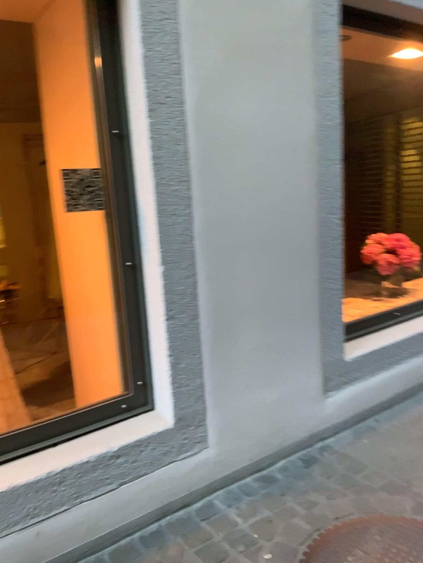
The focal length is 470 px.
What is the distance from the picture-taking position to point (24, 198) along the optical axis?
4.50 m

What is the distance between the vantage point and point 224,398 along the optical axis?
191 cm

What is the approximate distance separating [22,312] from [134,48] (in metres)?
3.03

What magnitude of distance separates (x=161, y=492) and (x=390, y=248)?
7.88ft

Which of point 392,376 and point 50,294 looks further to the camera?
point 50,294

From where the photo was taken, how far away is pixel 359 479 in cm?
196

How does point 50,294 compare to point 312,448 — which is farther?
point 50,294

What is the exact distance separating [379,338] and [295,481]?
3.26 feet

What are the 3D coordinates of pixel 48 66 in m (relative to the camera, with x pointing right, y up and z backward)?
(-1.50, 1.94, -4.35)

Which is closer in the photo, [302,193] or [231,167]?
[231,167]

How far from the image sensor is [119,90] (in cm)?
166

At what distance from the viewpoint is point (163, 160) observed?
5.42 feet

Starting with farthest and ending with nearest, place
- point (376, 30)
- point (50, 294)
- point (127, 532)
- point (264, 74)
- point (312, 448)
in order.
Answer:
point (50, 294), point (376, 30), point (312, 448), point (264, 74), point (127, 532)

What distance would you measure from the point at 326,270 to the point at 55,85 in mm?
3464

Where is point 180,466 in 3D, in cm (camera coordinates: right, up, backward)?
(-12, -74, -182)

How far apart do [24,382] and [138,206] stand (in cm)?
212

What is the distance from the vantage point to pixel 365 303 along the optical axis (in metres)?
2.88

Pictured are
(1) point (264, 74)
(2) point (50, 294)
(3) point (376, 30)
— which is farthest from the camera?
(2) point (50, 294)

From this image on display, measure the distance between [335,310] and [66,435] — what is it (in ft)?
4.26

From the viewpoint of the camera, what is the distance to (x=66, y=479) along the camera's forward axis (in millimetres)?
1559

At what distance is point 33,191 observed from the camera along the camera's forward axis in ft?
15.0

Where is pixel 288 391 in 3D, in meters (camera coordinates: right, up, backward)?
(0.35, -0.52, -2.11)

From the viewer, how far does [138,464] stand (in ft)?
5.61
